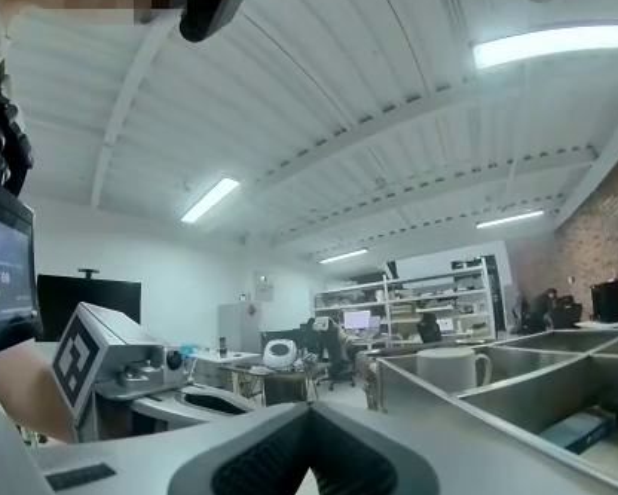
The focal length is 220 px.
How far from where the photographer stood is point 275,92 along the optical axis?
157.7 centimetres

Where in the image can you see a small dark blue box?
(581,428)

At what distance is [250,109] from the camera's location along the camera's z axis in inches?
66.75

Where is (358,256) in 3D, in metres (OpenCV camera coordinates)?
(0.986, 0.164, 4.395)

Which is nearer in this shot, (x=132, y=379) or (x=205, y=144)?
(x=132, y=379)

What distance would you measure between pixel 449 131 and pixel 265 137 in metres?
1.732

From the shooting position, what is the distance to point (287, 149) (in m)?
2.182

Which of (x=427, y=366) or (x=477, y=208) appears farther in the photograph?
(x=477, y=208)

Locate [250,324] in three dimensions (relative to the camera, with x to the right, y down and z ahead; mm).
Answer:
(-883, 1128, 3133)

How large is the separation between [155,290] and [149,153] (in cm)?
176.9

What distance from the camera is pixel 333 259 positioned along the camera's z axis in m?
4.281

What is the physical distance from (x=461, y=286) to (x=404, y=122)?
3.003m

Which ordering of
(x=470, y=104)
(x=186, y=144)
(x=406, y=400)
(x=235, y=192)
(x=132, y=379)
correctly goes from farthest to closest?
(x=235, y=192), (x=186, y=144), (x=470, y=104), (x=406, y=400), (x=132, y=379)

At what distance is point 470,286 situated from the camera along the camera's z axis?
10.771ft

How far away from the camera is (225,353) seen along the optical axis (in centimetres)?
236.1

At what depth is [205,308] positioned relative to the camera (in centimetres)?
312.6

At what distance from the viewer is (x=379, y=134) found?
181.7 centimetres

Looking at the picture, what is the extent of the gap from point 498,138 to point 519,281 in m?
2.596

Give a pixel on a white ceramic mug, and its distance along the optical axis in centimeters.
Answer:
(450,369), 20.8 centimeters
